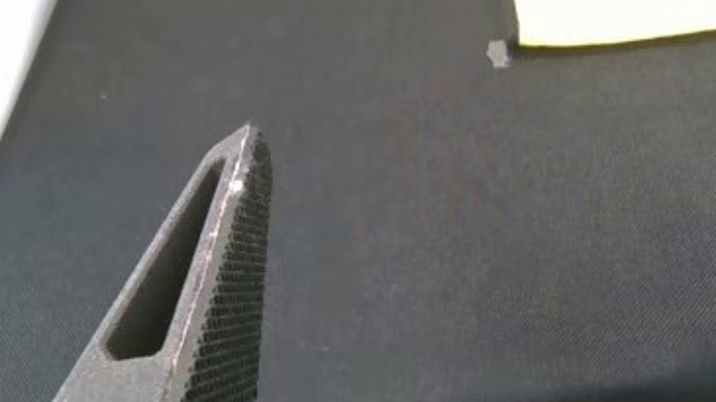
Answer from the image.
Of the spot at pixel (603, 312) and the spot at pixel (150, 8), the camera is farther from the spot at pixel (150, 8).
The estimated depth of the spot at pixel (53, 48) from the camera is 19.2 inches.
The straight-line distance between the spot at pixel (467, 77) and the spot at pixel (358, 163) is 4.2 inches.
Comparing how far the spot at pixel (358, 163) and the spot at pixel (460, 314) are from the camera, the farther is the spot at pixel (358, 163).
The distance from the camera to the spot at pixel (603, 326) is 12.2 inches.
The spot at pixel (467, 77) has a depth from the camera of 17.0 inches.
The direct distance between the spot at pixel (603, 326) and the spot at pixel (53, 48) works out to 16.9 inches.
The segment joining the spot at pixel (460, 314) and the spot at pixel (603, 312) has a length of 2.9 inches.
